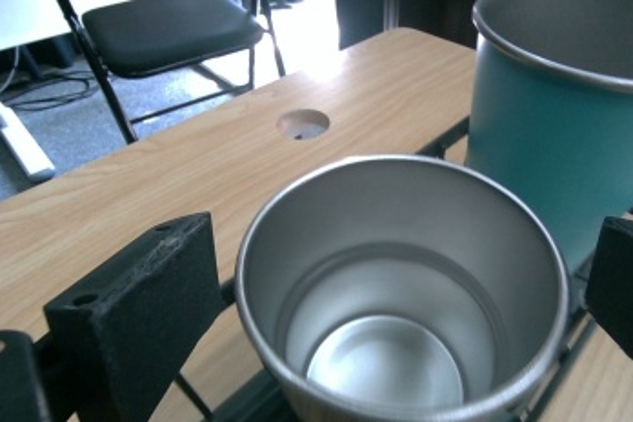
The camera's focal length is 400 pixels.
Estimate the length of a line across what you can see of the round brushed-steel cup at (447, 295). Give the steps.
Actual size ~ 7.1 cm
Edge pixels: (235, 295), (568, 295)
Apparent size = 568 - 235 = 333 px
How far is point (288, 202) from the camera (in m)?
0.11
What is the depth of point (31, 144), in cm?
126.2
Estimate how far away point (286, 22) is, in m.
2.05
